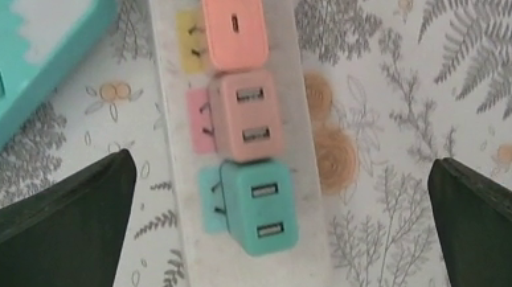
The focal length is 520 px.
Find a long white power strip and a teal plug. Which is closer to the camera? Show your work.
Long white power strip: at (233, 278), depth ≈ 27.2 cm
Teal plug: at (259, 196), depth ≈ 23.4 cm
Compare the depths: 23.4 < 27.2
Closer to the camera: teal plug
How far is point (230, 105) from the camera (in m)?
0.23
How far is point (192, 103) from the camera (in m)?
0.27
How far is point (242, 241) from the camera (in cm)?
23.5
